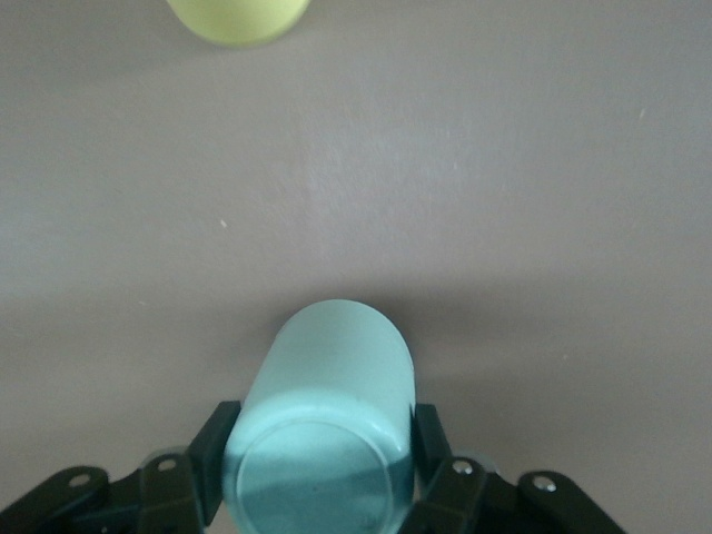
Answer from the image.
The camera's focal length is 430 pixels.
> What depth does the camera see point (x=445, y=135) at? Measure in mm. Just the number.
200
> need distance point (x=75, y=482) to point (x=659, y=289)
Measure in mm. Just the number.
234
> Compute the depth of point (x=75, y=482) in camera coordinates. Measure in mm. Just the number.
104
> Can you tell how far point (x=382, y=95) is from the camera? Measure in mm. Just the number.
200
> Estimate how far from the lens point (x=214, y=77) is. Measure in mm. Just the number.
204
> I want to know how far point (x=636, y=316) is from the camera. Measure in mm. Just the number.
201
